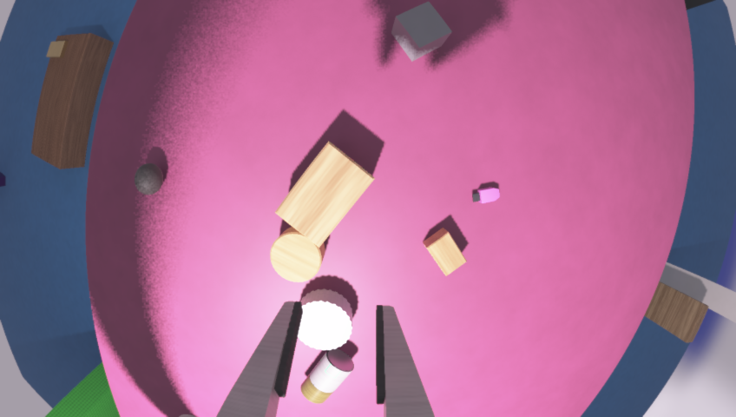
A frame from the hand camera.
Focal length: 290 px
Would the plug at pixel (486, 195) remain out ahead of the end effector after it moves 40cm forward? nope
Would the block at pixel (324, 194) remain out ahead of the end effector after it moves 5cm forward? yep
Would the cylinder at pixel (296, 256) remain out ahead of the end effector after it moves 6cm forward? yep
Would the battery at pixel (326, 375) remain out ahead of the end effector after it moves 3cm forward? yep
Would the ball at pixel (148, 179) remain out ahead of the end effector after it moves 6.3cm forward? yep
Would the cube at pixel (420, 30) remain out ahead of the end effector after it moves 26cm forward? nope
